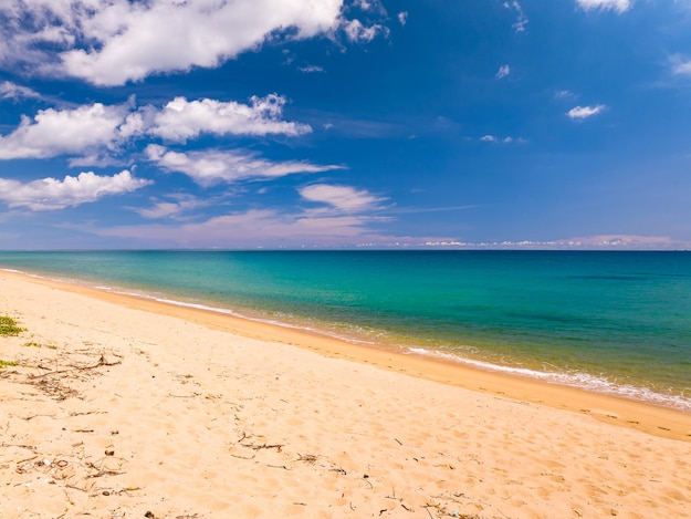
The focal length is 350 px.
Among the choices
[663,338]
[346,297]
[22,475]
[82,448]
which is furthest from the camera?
[346,297]

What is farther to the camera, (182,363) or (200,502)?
(182,363)

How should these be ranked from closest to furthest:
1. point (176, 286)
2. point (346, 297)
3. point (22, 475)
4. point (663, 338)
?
1. point (22, 475)
2. point (663, 338)
3. point (346, 297)
4. point (176, 286)

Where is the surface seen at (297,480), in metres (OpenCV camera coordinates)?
(-0.82, 3.82, 6.05)

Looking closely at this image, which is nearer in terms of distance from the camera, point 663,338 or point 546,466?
point 546,466

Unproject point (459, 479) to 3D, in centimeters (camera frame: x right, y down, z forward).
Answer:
(217, 421, 671)

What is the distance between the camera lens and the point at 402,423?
9.19 meters

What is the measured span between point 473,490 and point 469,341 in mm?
16923

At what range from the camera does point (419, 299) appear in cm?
3963

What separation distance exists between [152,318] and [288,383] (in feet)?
45.0

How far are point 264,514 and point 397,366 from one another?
1212 centimetres

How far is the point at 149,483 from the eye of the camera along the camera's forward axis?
5.26 meters

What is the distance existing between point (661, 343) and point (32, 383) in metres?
29.7

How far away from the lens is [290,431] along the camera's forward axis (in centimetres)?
792

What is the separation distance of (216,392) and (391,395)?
539 centimetres

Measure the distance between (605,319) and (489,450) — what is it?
27654 millimetres

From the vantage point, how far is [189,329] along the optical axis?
1859cm

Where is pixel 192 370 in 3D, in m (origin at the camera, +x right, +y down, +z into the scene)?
(-4.87, 3.56, 11.24)

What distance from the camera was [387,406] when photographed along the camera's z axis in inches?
405

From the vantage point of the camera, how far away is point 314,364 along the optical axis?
14.2m

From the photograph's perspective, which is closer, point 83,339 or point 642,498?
point 642,498

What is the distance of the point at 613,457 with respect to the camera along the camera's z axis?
8443mm

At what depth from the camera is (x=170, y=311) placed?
27.8 m
